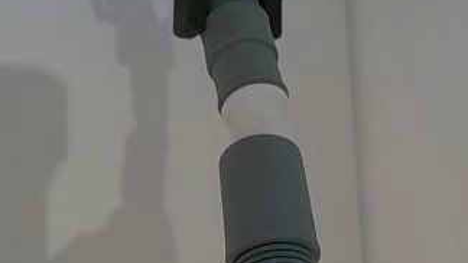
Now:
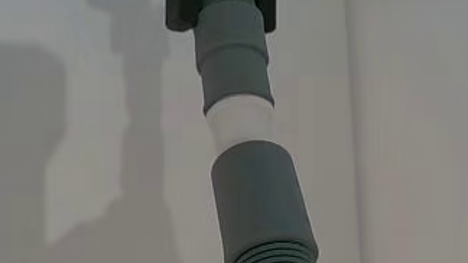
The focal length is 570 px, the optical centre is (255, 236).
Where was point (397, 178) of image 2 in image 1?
[402, 190]
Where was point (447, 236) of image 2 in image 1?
[452, 248]
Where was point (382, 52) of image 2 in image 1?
[385, 64]
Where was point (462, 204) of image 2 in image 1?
out of view
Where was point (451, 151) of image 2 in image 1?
[456, 162]
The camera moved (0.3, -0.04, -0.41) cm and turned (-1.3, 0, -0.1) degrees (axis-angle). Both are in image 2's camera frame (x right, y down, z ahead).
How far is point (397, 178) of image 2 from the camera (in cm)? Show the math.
Match in image 1: (402, 190)
Lens distortion: small
With the camera's turn undone = (402, 190) rotated by (1.3, 0, 0.1) degrees = (402, 177)
Disparity in x = 402 - 397 = 5 px, too small to triangulate
Estimated depth: about 53.2 cm
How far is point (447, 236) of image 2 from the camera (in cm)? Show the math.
Match in image 1: (452, 248)
Lens distortion: small
With the camera's turn undone = (452, 248) rotated by (1.3, 0, 0.1) degrees = (452, 235)
Disparity in x = 452 - 447 = 5 px, too small to triangulate
Estimated depth: about 49.2 cm
